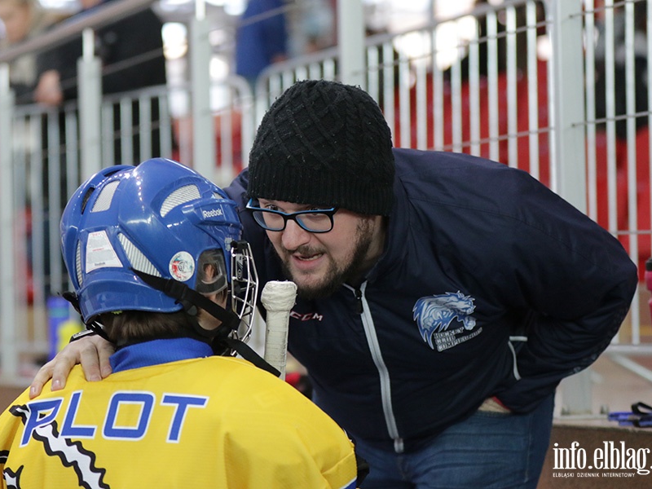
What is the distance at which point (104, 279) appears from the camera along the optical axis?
3.76 m

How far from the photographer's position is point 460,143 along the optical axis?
6.77 meters

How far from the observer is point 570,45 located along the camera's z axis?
239 inches

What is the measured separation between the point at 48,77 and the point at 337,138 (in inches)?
262

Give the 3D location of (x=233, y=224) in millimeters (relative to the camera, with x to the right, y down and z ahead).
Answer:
(-195, -42, 4048)

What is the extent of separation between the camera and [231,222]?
4.02 m

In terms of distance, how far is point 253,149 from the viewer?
15.2ft

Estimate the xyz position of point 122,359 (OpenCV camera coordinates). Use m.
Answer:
(-0.40, 0.22, 3.76)

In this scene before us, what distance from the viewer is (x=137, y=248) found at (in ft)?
12.3

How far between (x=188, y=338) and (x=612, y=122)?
9.24 feet

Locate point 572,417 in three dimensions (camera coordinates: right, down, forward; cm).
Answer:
(79, 55, 613)

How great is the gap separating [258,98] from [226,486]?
547 centimetres

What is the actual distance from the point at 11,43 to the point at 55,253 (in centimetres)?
313

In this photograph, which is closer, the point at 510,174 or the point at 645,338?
the point at 510,174

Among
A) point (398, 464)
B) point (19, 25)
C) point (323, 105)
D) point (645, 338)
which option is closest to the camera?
point (323, 105)

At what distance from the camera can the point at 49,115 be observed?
10359 millimetres

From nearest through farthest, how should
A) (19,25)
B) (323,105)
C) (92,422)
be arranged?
(92,422) → (323,105) → (19,25)

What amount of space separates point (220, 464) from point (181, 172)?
32.2 inches

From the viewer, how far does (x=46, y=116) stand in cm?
1046

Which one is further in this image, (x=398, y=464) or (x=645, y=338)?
(x=645, y=338)

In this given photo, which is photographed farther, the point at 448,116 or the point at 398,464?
the point at 448,116

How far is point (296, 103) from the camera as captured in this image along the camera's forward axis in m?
4.49

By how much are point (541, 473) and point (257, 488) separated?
2.68 m
